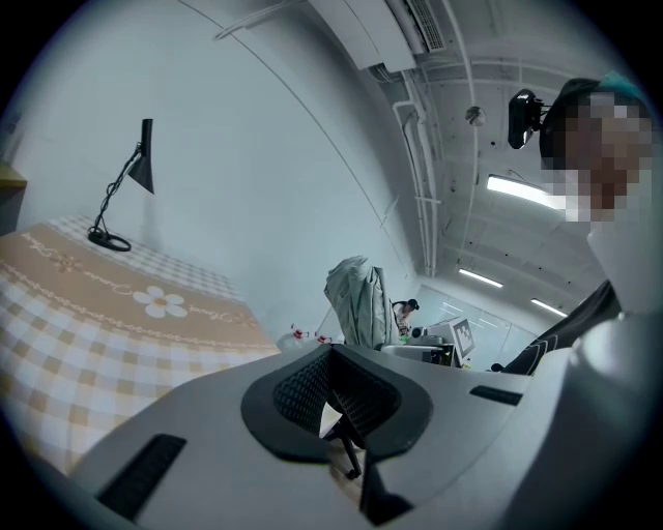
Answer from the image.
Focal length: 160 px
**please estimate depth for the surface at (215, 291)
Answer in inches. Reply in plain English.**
The distance from the camera to the surface at (215, 291) is 25.3 inches.

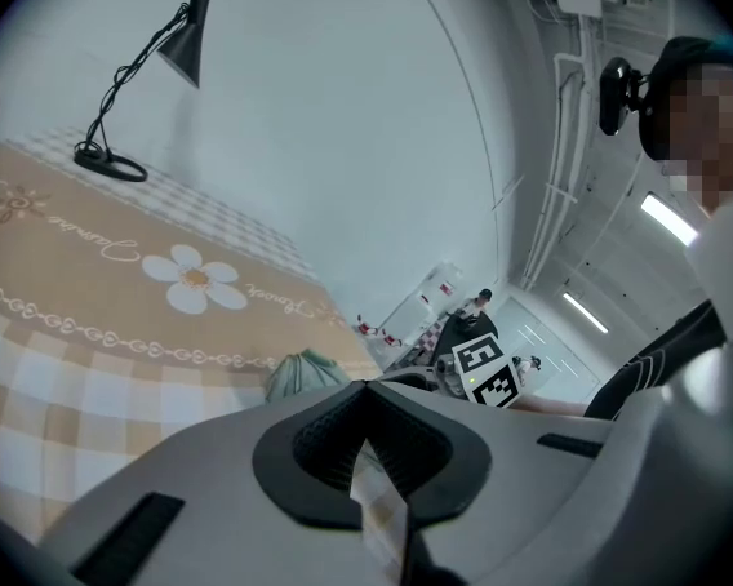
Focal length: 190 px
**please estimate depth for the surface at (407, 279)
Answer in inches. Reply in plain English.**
The distance from the camera to the surface at (407, 279) is 56.5 inches.

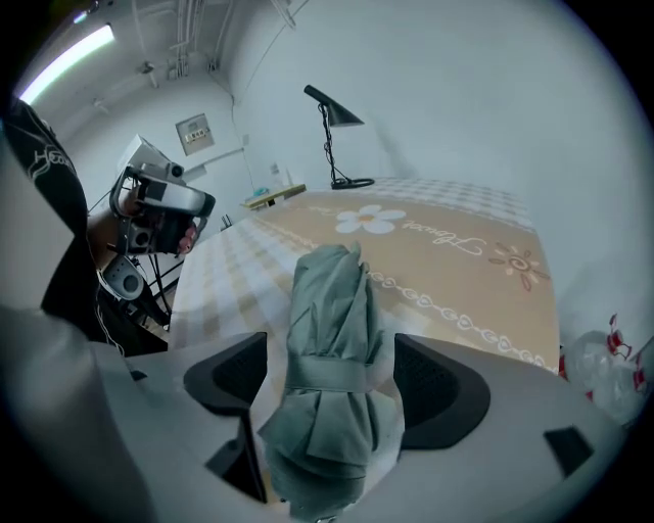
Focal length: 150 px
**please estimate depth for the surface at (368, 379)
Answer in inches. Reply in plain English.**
The distance from the camera to the surface at (368, 379) is 4.6 inches.

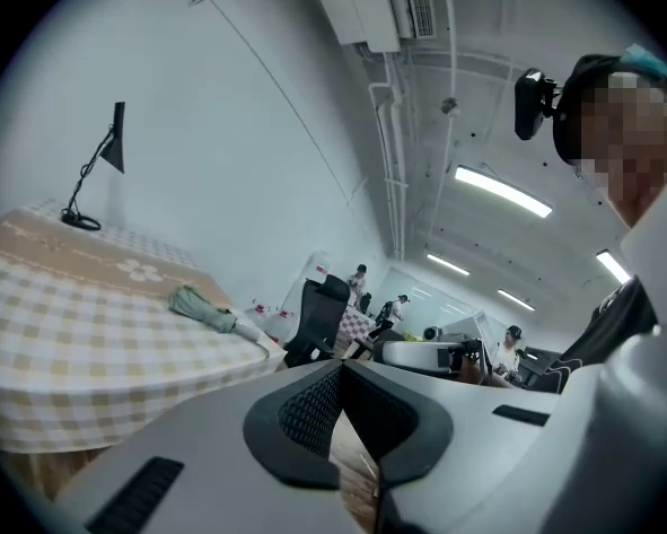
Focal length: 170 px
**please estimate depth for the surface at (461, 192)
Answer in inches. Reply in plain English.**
The distance from the camera to the surface at (461, 192) is 73.7 inches.

